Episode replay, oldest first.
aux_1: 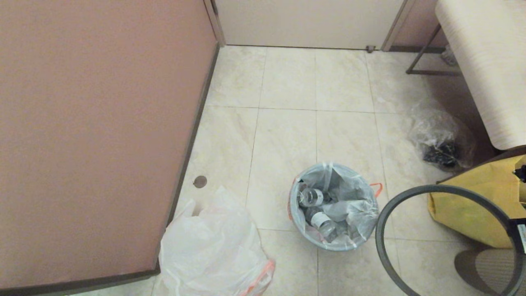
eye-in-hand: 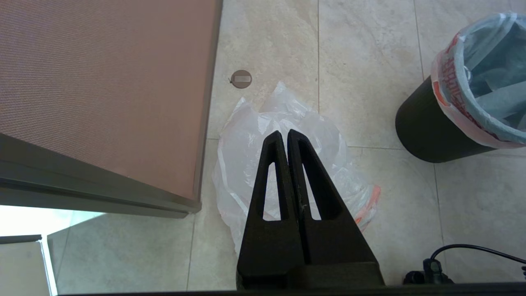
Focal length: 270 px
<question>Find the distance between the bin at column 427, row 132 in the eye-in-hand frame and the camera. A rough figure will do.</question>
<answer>0.61 m</answer>
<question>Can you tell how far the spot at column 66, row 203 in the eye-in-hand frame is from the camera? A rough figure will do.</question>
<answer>0.26 m</answer>
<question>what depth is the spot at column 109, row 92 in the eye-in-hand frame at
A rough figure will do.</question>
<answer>0.26 m</answer>
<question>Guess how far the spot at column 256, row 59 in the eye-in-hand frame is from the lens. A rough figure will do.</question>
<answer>0.82 m</answer>
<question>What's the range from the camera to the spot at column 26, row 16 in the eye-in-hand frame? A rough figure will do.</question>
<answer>0.17 m</answer>
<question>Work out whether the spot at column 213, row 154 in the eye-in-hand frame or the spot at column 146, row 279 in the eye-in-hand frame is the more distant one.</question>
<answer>The spot at column 213, row 154 in the eye-in-hand frame</answer>
